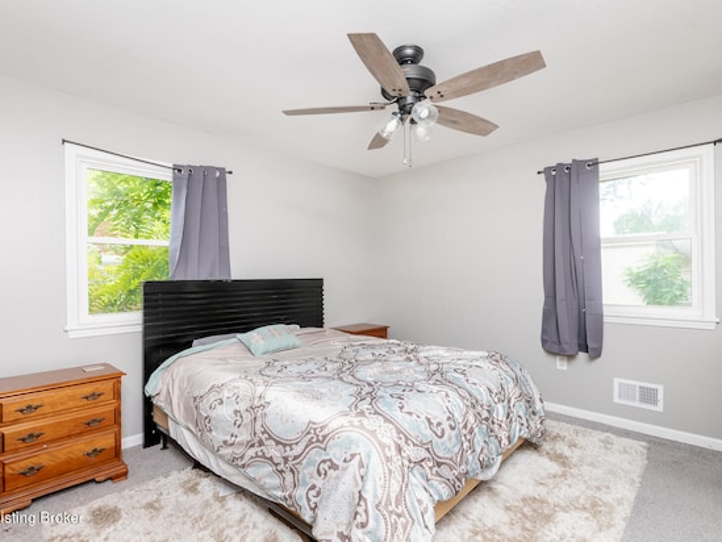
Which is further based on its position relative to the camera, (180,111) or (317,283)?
(317,283)

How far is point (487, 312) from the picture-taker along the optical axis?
4110 millimetres

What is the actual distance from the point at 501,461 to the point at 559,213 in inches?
88.9

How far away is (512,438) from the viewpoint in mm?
2387

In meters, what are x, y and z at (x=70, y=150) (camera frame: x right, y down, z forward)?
(-2.09, -0.86, 2.79)

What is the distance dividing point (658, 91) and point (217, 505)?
3961 mm

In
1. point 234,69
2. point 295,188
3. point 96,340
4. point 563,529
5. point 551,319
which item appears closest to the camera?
point 563,529

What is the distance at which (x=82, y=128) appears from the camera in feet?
9.31

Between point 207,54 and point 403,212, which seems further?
point 403,212

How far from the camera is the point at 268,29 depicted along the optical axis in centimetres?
203

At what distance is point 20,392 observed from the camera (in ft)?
7.15

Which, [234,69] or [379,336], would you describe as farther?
[379,336]

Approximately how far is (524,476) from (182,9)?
3.23m

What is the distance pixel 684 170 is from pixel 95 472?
473 cm

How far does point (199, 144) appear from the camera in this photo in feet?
11.4

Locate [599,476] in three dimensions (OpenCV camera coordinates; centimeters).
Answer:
(150, 130, 244)

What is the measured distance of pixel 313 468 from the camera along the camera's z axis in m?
1.67

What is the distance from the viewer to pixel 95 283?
2.98 metres

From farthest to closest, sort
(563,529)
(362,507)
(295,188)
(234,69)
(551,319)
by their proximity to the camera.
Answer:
1. (295,188)
2. (551,319)
3. (234,69)
4. (563,529)
5. (362,507)

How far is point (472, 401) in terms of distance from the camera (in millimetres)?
2118

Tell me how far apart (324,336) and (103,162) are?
227cm

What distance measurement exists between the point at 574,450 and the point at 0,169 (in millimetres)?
4358

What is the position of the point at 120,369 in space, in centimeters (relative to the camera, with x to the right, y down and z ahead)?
(-188, 77, 303)
